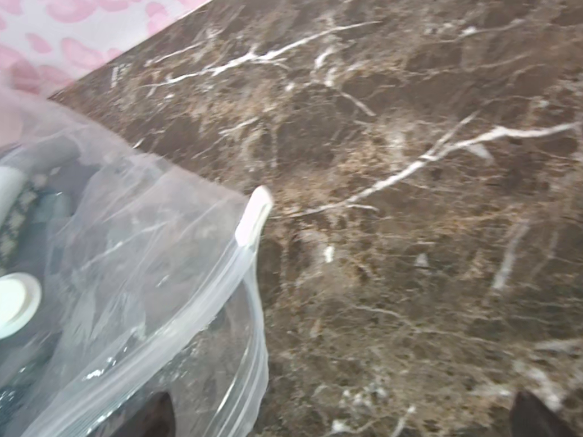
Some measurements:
Looking down from my wrist, is the round white valve cap seen at (3, 306) off to my left?
1) Yes 2) No
1)
Find the distance between the round white valve cap seen at (3, 306) and the camera.
1) 602 mm 2) 324 mm
2)
